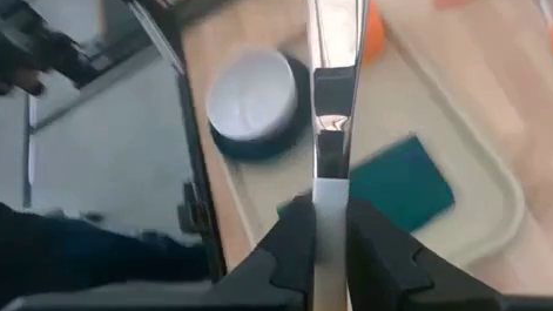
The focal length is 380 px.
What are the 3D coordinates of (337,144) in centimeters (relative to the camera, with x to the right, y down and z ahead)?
(1.6, -0.3, 9.8)

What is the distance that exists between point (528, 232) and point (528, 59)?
233 mm

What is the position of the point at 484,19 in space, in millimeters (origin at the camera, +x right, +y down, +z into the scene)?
(305, -200, 535)

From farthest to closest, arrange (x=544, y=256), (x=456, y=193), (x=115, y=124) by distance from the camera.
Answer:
(x=115, y=124) > (x=456, y=193) > (x=544, y=256)

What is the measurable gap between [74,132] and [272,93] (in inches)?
88.18

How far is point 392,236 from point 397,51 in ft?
1.85

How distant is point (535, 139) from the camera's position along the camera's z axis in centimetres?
46.4

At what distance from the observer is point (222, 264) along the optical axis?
619mm

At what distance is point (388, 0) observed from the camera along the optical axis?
0.62 meters

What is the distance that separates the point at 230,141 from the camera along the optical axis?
2.084 feet

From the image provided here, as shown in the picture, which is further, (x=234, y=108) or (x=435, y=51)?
(x=234, y=108)

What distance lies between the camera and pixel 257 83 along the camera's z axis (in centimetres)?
62.3

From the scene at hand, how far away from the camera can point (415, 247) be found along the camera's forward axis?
0.07m

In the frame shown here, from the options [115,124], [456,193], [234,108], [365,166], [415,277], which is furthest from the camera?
[115,124]

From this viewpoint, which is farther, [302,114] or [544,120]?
[302,114]

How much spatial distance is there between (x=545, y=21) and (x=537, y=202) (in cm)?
25.2

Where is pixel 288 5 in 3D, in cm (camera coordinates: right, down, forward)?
(2.3, -28.4, 71.1)

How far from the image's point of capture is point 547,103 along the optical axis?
46.9 centimetres

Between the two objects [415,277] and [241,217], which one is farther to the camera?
[241,217]

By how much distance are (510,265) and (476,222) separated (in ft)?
0.20

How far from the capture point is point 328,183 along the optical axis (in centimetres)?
9.8

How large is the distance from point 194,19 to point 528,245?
728 millimetres

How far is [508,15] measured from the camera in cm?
52.0
